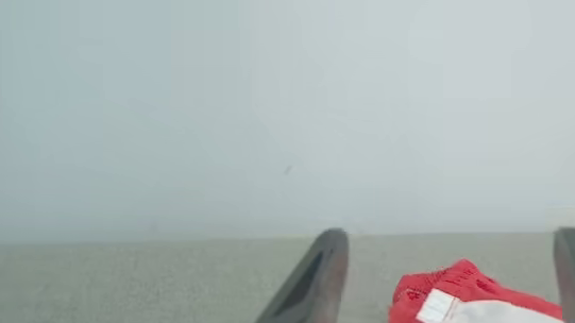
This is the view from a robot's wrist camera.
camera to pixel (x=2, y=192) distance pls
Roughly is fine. 52cm
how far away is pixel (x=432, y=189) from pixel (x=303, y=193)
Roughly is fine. 15cm
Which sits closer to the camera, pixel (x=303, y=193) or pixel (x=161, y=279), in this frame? Pixel (x=161, y=279)
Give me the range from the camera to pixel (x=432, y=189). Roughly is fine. 60cm
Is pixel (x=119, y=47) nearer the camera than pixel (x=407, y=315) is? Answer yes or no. No
